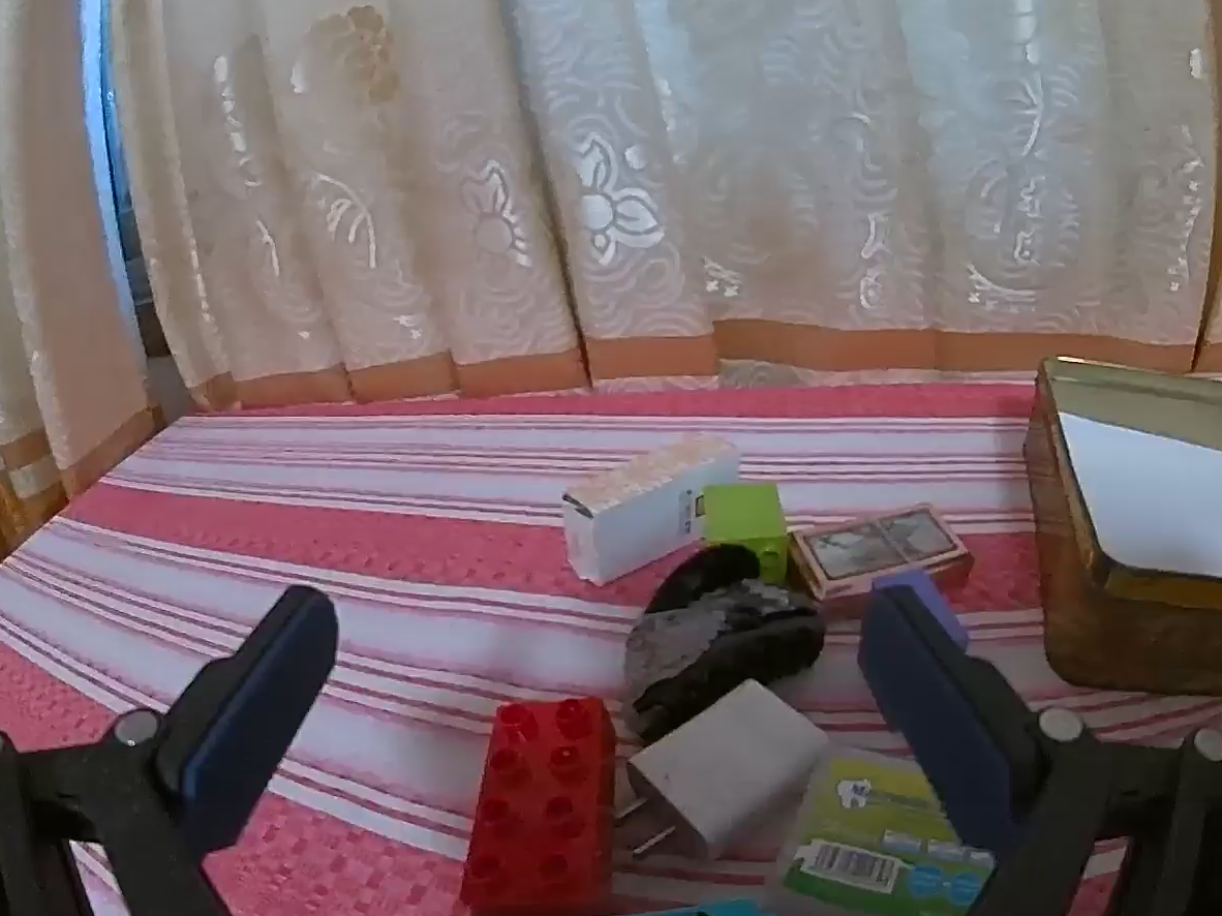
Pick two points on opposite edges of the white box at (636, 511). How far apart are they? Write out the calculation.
Real span ≈ 8.2 cm
Edge pixels: (566, 541), (739, 470)
Span in the image = √((739 − 566)² + (541 − 470)²) = 187 px
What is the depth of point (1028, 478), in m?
0.282
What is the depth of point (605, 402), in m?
0.429
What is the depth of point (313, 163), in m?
0.396
